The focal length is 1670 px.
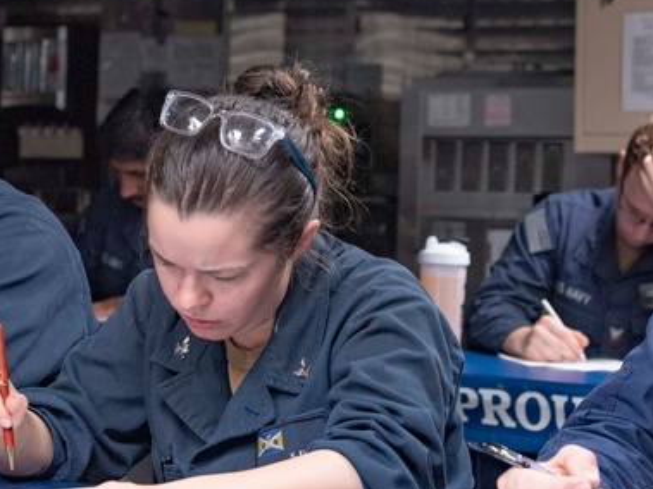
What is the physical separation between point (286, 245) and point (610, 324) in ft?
9.53

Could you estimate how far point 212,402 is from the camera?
7.76ft

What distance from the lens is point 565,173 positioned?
6.78 metres

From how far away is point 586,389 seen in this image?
4.03 meters

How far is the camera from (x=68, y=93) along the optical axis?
896 cm

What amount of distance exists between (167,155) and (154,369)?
1.17 ft

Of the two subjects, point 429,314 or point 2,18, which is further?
point 2,18

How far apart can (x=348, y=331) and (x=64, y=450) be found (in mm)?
470

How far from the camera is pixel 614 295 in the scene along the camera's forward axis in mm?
4982

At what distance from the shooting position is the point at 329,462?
6.67ft

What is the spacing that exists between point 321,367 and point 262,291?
0.13 meters

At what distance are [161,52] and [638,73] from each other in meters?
3.25

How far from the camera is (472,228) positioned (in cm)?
701

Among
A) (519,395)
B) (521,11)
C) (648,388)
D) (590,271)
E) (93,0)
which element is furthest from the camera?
(93,0)

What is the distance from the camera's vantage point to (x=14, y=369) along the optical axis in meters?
2.69

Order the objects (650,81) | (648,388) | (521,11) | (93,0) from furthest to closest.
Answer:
(93,0), (521,11), (650,81), (648,388)

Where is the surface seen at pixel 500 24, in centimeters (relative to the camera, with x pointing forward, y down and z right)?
(767, -101, 80)

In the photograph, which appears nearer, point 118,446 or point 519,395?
point 118,446

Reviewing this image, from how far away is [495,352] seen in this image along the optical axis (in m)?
4.86

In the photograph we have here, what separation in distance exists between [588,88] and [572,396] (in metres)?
2.42

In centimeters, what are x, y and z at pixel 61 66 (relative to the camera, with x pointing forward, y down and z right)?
(896, -94, -140)

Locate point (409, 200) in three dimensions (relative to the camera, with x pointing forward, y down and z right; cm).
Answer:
(726, -19, 36)

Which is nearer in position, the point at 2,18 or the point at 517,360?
the point at 517,360
